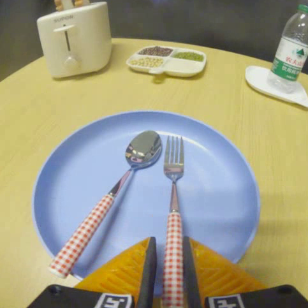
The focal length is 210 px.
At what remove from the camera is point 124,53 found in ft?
1.608

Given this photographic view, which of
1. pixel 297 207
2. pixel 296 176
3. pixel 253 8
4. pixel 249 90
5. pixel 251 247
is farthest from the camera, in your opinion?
pixel 253 8

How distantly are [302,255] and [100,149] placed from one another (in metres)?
0.263

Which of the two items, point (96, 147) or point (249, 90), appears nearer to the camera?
point (96, 147)

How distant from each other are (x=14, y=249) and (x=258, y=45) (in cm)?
77.0

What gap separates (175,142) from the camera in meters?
0.246

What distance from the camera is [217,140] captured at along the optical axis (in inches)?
8.94

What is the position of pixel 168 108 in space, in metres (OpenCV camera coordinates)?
(0.021, -0.080, 0.314)

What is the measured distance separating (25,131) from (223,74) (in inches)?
15.78

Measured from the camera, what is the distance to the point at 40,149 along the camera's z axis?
10.21 inches

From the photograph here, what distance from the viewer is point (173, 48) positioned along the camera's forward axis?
1.544 feet

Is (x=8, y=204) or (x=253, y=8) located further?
(x=253, y=8)

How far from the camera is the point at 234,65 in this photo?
445 mm

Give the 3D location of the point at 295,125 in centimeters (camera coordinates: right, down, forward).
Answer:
(23.3, -5.7, 29.0)

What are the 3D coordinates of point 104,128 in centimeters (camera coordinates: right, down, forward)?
(-5.9, -3.4, 24.0)

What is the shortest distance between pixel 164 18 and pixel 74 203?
678 mm

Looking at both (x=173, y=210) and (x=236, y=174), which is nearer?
(x=173, y=210)

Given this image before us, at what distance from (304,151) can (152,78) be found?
1.013ft

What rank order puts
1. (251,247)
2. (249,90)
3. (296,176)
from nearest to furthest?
1. (251,247)
2. (296,176)
3. (249,90)

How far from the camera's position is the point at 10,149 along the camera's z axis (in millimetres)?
264

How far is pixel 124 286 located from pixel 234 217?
130 millimetres

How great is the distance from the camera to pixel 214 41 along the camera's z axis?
1.825ft

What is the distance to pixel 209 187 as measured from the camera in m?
0.206
